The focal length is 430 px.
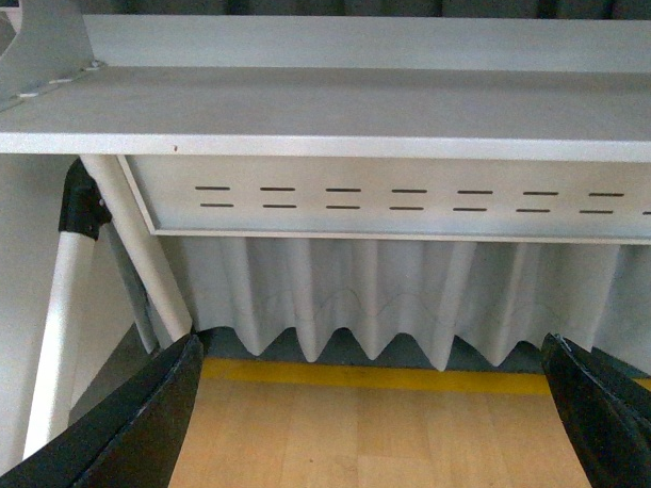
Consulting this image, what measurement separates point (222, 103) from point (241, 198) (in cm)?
14.0

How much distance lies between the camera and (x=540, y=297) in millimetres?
725

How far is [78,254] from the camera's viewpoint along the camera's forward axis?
519mm

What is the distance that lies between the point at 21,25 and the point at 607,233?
2.462 ft

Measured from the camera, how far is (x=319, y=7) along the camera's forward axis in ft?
1.748

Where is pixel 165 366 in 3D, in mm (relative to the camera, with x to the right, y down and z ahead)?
(-32, 24, 85)

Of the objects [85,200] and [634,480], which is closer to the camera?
[634,480]

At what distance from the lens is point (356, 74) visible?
0.530 m

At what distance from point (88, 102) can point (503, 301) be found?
0.655 m

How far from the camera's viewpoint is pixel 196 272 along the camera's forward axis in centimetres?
73.7

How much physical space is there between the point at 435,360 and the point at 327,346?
0.206 meters

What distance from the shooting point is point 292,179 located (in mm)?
550

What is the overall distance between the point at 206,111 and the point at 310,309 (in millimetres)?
389

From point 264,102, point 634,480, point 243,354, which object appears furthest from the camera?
point 243,354

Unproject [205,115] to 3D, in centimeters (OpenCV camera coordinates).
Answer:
(-12.3, -13.1, 43.6)

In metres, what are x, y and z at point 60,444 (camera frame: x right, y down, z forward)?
(-0.042, 0.031, 0.066)

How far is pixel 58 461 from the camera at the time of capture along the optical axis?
6.2 cm

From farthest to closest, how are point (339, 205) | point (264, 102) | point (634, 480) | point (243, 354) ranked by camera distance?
point (243, 354), point (339, 205), point (264, 102), point (634, 480)

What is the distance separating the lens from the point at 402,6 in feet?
1.714

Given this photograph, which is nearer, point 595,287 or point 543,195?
point 543,195

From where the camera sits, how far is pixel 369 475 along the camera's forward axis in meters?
0.650

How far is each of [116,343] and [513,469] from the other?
2.195ft

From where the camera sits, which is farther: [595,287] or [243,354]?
[243,354]
